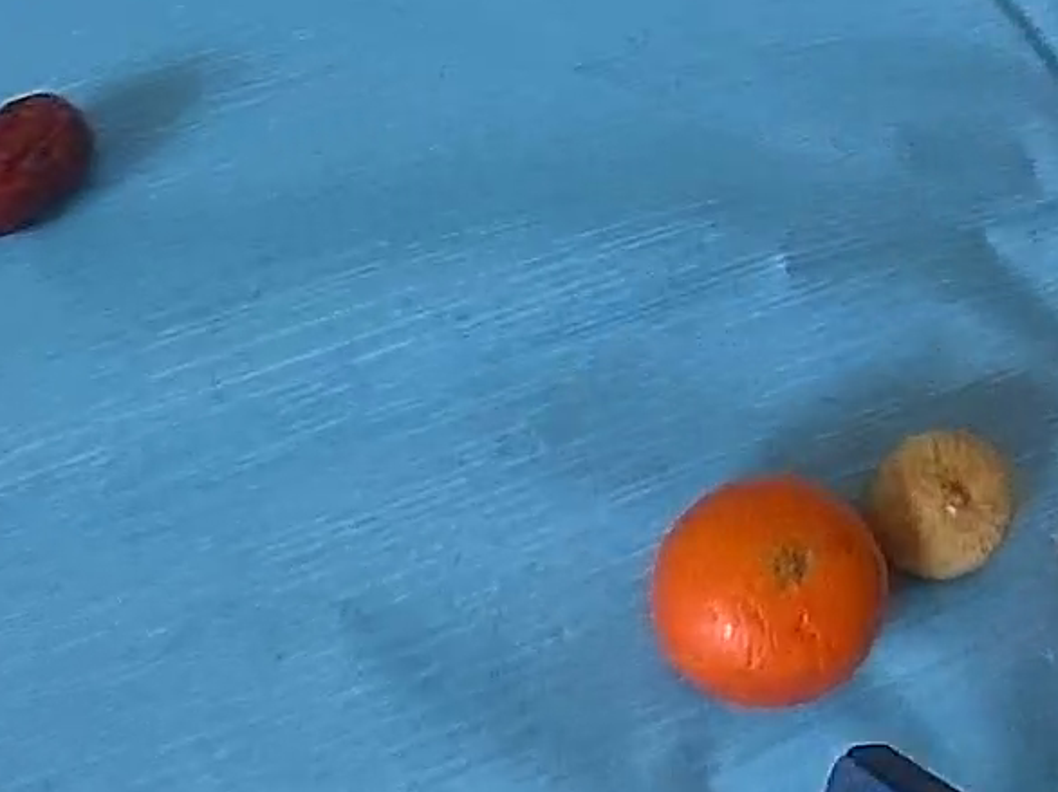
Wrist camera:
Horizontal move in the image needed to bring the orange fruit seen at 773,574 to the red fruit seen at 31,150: left.
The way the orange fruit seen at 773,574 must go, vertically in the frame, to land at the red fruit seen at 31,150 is up.
